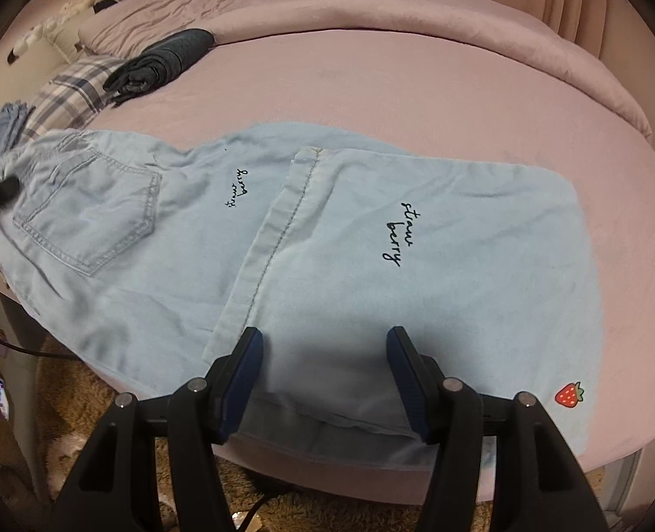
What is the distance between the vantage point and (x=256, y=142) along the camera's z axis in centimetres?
19.3

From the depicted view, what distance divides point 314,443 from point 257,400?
0.116 ft

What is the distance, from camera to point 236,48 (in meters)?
0.410

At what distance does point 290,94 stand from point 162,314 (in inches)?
10.29

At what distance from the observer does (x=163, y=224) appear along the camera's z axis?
16.9cm

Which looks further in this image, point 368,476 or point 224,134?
point 224,134

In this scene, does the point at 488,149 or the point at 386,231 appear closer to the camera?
the point at 386,231

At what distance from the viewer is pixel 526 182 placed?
158 mm

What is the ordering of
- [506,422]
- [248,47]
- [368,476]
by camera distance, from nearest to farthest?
[506,422] < [368,476] < [248,47]

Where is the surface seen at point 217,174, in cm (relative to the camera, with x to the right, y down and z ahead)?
(-8.7, -7.2, 18.8)

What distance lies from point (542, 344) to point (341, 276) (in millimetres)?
123

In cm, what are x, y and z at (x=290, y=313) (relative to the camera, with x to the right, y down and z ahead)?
(-1.8, 2.3, 13.0)

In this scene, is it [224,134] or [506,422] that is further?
[224,134]

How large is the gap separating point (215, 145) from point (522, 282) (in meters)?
0.250

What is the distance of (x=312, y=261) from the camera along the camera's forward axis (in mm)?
143

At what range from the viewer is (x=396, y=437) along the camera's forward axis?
0.342ft

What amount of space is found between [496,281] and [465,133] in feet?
0.513

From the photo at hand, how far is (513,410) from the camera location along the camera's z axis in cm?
6.0

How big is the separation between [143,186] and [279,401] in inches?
7.99

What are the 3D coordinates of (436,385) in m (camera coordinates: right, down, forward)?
(0.036, 0.039, 0.076)

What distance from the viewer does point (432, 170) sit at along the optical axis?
171 millimetres

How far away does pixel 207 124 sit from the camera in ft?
0.810

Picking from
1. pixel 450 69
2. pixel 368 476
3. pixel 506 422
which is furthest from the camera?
pixel 450 69
